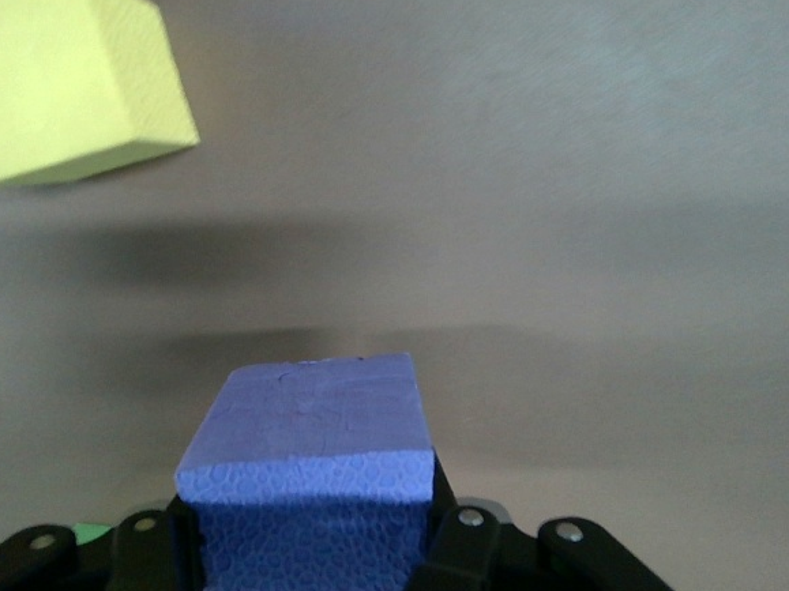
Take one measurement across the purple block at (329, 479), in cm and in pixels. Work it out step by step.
Physical size ≈ 5.7 cm
Endpoints: (178, 491), (432, 472)
Apparent size = √((432 − 178)² + (491 − 472)²) = 255 px
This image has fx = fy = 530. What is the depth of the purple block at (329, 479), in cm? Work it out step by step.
Distance from the camera = focal length × physical size / apparent size = 530 × 5.7 / 255 = 11.8 cm
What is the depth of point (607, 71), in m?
0.219
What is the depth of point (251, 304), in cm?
25.3
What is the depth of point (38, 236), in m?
0.256
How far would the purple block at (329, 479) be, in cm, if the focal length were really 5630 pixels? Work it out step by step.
Distance from the camera = focal length × physical size / apparent size = 5630 × 5.7 / 255 = 125.8 cm
